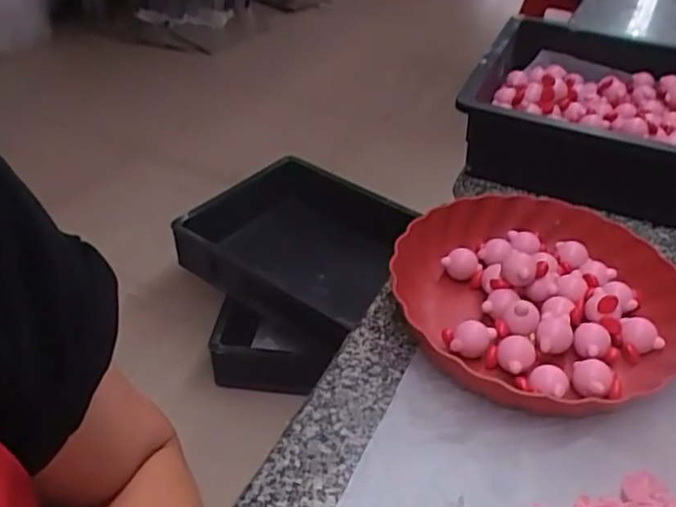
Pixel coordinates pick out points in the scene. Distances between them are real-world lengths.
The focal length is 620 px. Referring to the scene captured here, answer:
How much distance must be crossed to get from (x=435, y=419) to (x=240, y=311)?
1050 millimetres

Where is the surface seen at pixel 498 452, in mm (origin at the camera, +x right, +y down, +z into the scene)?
(113, 140, 434)

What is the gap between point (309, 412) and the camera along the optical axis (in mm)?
463

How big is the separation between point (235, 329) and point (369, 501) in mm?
1093

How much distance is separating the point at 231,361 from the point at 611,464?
3.427 feet

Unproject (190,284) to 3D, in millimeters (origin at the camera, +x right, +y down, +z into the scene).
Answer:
(-369, 79, 1586)

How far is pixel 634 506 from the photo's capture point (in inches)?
15.42

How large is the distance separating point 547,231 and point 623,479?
25.5 cm

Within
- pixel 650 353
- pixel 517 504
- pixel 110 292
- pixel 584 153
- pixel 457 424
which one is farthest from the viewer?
pixel 584 153

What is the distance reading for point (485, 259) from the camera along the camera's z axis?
589 millimetres

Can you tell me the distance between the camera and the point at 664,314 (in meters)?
0.52

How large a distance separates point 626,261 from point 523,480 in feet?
0.81

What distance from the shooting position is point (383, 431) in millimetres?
451

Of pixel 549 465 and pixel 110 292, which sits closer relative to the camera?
pixel 110 292

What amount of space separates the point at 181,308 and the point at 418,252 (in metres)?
1.14

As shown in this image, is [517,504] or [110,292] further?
[517,504]

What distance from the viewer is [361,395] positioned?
0.48 metres

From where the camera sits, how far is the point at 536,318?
49.5 centimetres

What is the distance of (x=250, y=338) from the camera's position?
57.04 inches

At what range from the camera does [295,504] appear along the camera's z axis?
15.97 inches

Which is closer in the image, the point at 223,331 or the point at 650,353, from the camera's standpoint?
the point at 650,353

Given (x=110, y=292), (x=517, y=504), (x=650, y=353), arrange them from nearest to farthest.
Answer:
(x=110, y=292) < (x=517, y=504) < (x=650, y=353)

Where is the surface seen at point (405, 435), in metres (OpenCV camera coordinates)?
(0.049, 0.132, 0.449)
